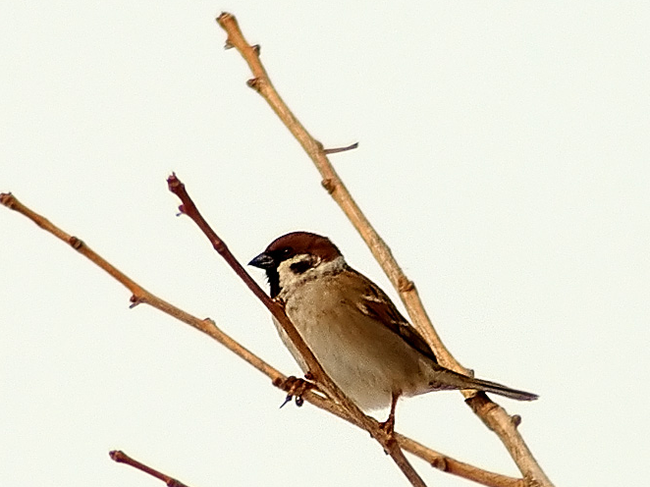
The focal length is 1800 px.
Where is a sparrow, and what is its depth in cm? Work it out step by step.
Location: (355, 328)
Edge pixels: (263, 251), (528, 401)
Size in the image = √((528 − 263)² + (401 − 251)²) = 305 px
Actual size ≈ 14.4 cm
Depth = focal length × actual size / size in the image = 1800 × 14.4 / 305 = 85.0 cm
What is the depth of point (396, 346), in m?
0.837
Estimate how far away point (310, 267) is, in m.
0.863
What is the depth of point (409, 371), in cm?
82.4
